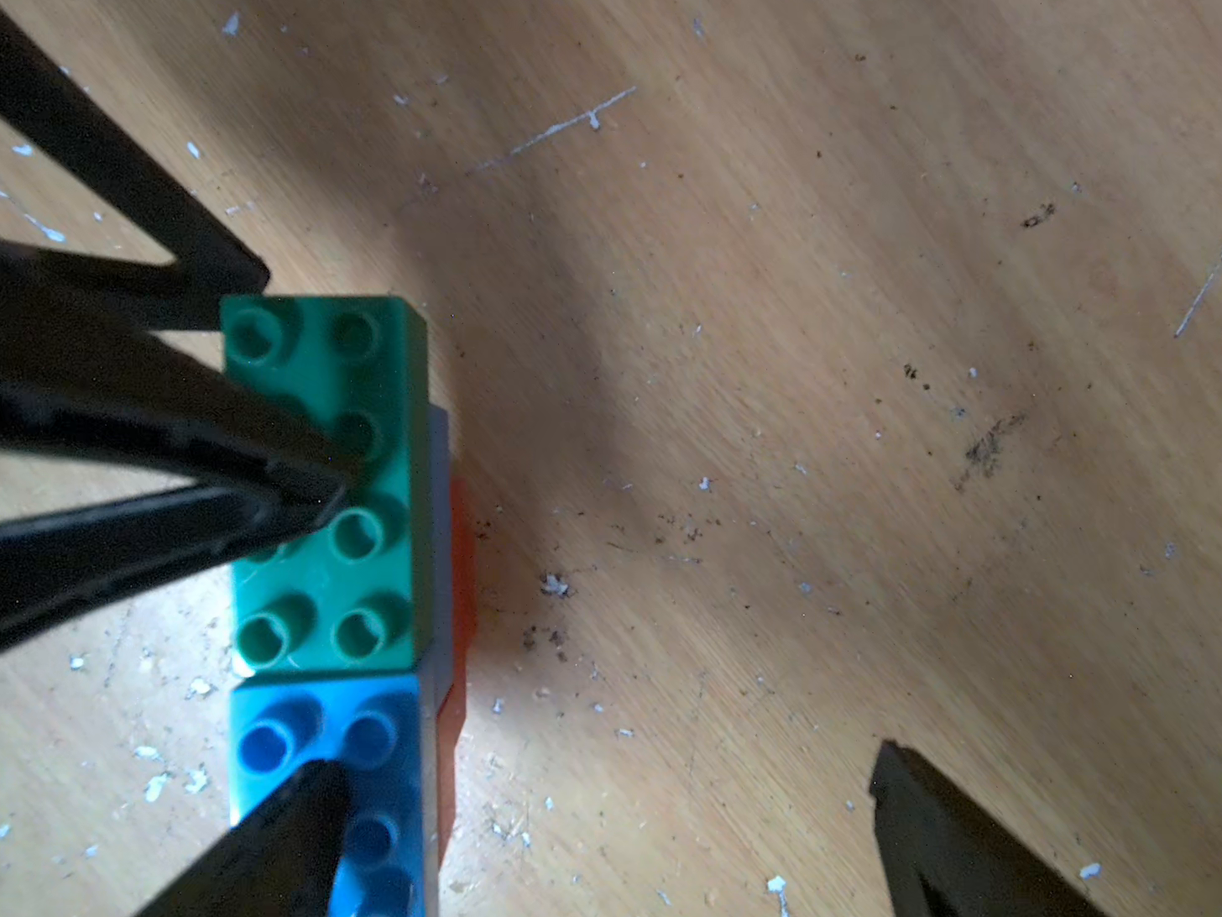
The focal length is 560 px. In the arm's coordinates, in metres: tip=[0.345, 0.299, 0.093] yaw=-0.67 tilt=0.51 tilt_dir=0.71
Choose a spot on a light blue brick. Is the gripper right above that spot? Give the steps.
Light blue brick: pixel (304, 722)
Spot straight below the gripper: (568, 646)
Gap right in the image: about -0.049 m
Gap up in the image: about 0.010 m, ignoring height (the point only appears below the landing spot because of the viewpoint)
Image right, in the arm's axes = (cos(yaw), sin(yaw)) = (cos(-0.67), sin(-0.67)) = (0.784, -0.621)
Image up, in the arm's axes = (-sin(yaw), cos(yaw)) = (0.621, 0.784)
Move = gap right * image right + gap up * image up = -0.049 * (0.784, -0.621) + 0.010 * (0.621, 0.784) = (-0.032, 0.038) m
New position = tip + move = (0.345, 0.299) + (-0.032, 0.038) = (0.313, 0.337) m
Distance to move = sqrt((-0.032)^2 + 0.038^2) = 0.050 m
Lined up (within 0.02 m)? 0.050 >= 0.02, so no
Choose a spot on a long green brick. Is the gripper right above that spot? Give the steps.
Long green brick: pixel (382, 382)
Spot straight below the gripper: (568, 646)
Gap right in the image: about -0.036 m
Gap up in the image: about 0.063 m
Image right, in the arm's axes = (cos(yaw), sin(yaw)) = (cos(-0.67), sin(-0.67)) = (0.784, -0.621)
Image up, in the arm's axes = (-sin(yaw), cos(yaw)) = (0.621, 0.784)
Move = gap right * image right + gap up * image up = -0.036 * (0.784, -0.621) + 0.063 * (0.621, 0.784) = (0.011, 0.072) m
New position = tip + move = (0.345, 0.299) + (0.011, 0.072) = (0.356, 0.371) m
Distance to move = sqrt(0.011^2 + 0.072^2) = 0.073 m
Lined up (within 0.02 m)? 0.073 >= 0.02, so no
